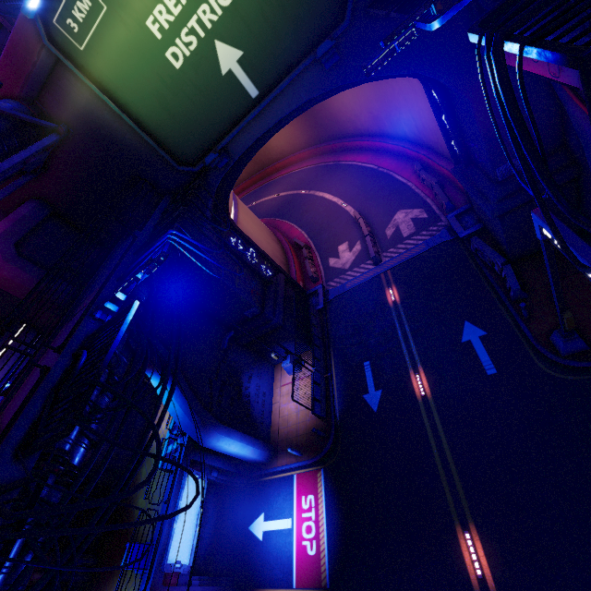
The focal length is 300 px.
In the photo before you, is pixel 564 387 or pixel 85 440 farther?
pixel 564 387

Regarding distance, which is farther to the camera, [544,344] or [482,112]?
[544,344]

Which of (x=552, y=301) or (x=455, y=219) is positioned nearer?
(x=552, y=301)

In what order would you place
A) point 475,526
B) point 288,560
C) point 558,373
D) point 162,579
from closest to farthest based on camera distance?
point 475,526, point 558,373, point 162,579, point 288,560

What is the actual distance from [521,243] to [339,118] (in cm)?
2600

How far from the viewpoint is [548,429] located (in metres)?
10.6

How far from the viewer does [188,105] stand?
9844mm

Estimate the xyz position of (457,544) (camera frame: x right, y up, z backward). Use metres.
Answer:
(5.71, -8.76, -10.41)

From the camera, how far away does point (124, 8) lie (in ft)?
26.9

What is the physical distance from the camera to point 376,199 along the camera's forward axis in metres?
26.0

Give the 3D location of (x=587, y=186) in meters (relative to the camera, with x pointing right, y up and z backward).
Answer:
(11.19, 4.19, -11.31)

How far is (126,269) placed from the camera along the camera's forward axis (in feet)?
30.6

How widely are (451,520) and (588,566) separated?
11.9 ft

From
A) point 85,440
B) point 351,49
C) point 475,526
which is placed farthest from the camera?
point 475,526

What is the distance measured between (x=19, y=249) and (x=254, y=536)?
17244 mm

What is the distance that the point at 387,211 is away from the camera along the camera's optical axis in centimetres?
2397

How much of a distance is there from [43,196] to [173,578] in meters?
17.4

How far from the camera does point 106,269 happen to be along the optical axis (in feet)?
40.1

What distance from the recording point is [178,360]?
11.6m

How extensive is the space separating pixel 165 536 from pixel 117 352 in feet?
31.1

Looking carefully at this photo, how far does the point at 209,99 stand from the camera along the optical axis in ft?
31.8

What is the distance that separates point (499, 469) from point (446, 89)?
1486 centimetres

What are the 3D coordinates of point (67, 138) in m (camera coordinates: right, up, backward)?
(-8.64, 5.94, -11.21)
